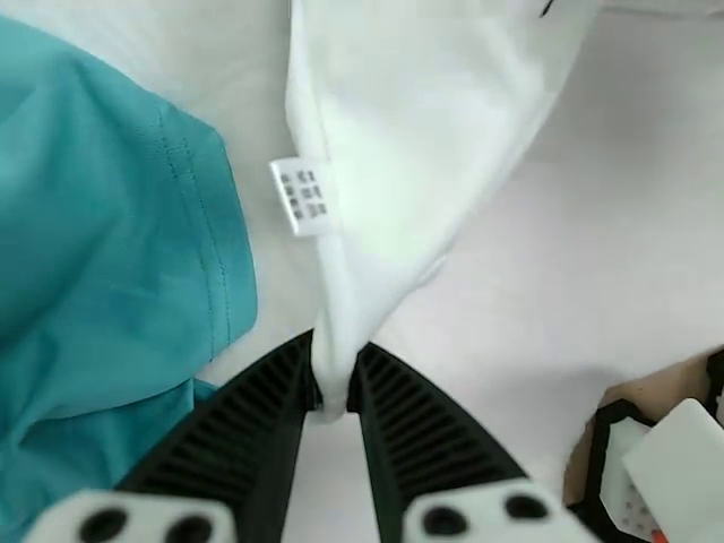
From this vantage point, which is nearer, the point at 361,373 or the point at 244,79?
the point at 361,373

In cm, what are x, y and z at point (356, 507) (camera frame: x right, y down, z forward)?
(-0.2, 12.3, 26.7)

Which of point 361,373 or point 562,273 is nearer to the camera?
point 361,373

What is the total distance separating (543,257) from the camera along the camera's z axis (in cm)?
21.1

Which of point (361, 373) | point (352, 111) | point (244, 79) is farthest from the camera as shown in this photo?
point (244, 79)

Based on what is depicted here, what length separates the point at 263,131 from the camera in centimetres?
19.2

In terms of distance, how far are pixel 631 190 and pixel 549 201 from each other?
32 mm

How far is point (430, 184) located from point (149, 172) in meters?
0.104

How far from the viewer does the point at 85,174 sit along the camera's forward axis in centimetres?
18.2

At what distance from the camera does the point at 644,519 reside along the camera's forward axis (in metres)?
0.225

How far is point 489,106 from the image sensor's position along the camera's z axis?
0.512 feet

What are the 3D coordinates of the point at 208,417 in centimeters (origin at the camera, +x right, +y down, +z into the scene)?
(-2.8, 2.8, 9.6)

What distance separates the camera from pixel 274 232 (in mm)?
207

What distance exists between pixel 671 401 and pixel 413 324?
0.132 m

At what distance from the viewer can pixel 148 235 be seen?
19.9 centimetres

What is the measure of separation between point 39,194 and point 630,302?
232mm

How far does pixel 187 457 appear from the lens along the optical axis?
0.087 meters

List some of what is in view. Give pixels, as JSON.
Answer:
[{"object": "small white care label", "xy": [302, 196]}]
